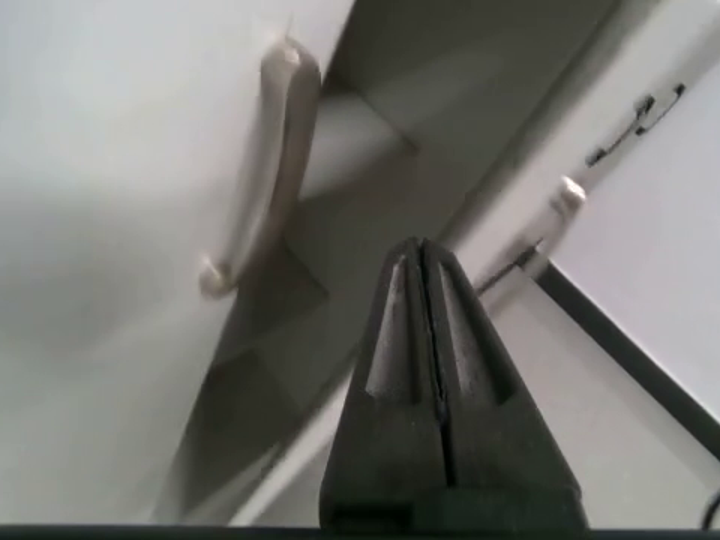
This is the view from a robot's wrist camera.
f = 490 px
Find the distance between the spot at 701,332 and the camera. 97.9 cm
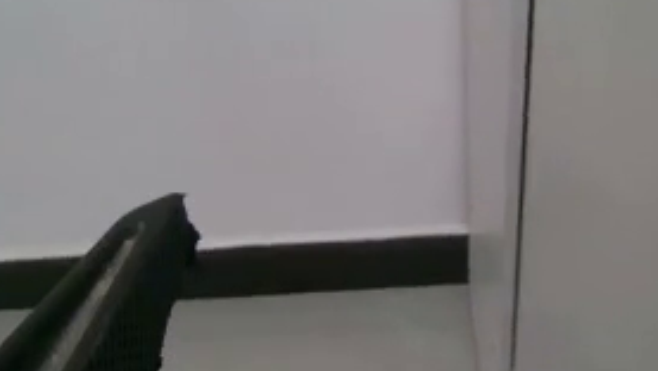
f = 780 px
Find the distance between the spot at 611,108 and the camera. 37.8 cm
